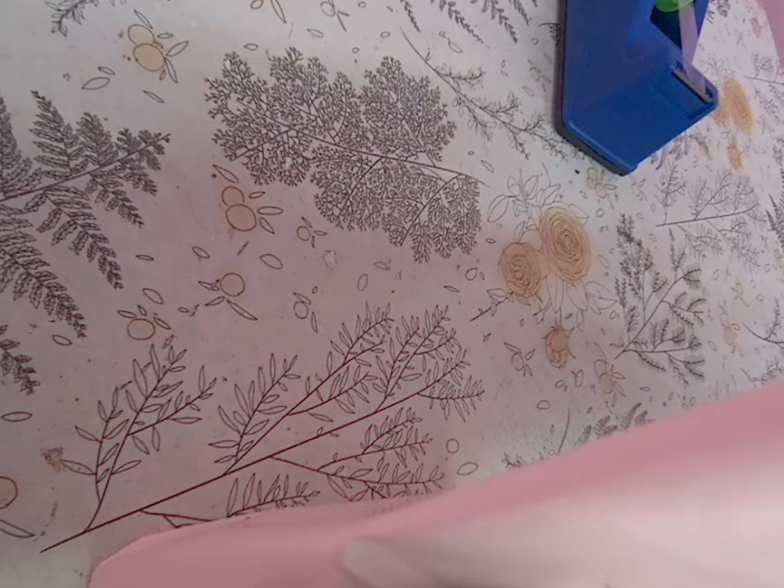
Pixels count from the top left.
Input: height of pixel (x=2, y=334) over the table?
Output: 0 mm.
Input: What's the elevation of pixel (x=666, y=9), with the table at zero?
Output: 54 mm.
